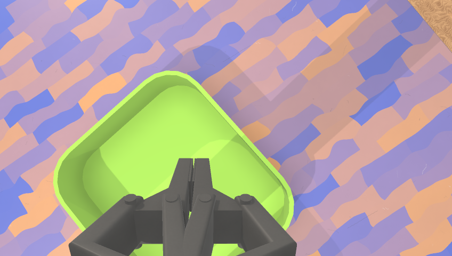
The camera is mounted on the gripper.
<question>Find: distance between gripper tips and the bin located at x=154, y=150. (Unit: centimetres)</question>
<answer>34.2</answer>
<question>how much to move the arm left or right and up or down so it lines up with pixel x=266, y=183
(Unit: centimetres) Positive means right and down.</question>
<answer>[7.7, 19.1]</answer>
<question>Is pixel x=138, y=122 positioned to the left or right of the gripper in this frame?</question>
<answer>left</answer>
